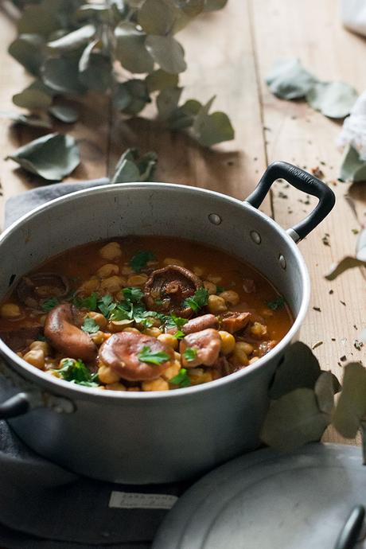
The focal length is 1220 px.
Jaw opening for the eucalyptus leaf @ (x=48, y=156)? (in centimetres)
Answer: About 4 cm across.
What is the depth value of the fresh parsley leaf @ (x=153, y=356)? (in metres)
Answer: Its depth is about 0.78 m.
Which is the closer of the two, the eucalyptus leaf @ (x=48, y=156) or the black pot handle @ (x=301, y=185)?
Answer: The nearer one is the black pot handle.
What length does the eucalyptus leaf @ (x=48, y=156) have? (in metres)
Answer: close to 0.07 m
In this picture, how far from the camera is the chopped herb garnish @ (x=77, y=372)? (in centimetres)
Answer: Close to 79 cm.
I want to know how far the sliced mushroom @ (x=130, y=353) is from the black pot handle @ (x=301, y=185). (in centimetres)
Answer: That's roughly 19 cm.
